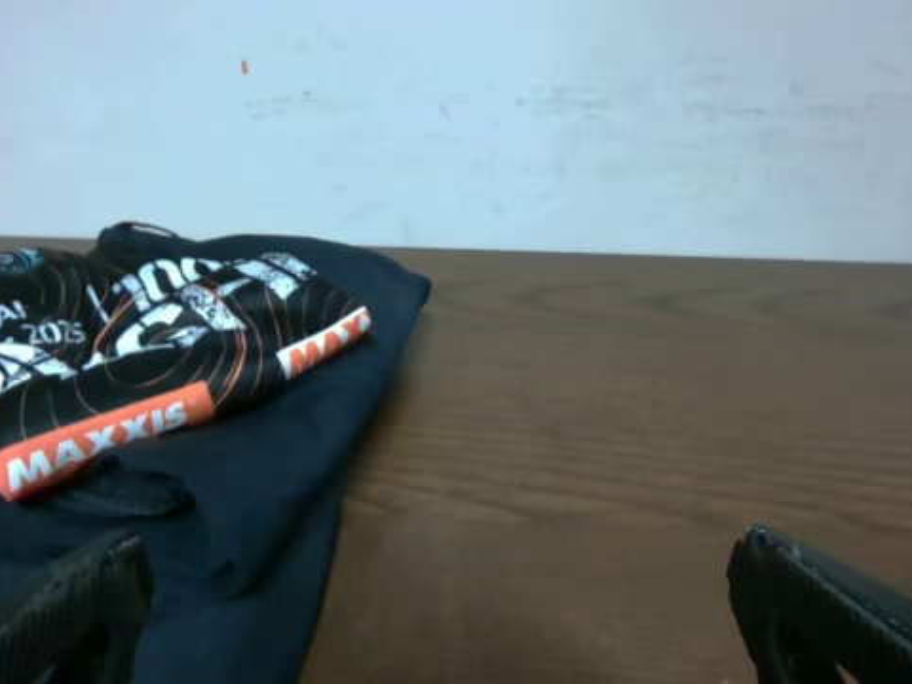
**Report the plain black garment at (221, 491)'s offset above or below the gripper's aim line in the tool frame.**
8.3 cm down.

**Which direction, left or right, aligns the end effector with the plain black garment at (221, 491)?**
Left.

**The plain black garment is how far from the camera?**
Approximately 23.6 cm.

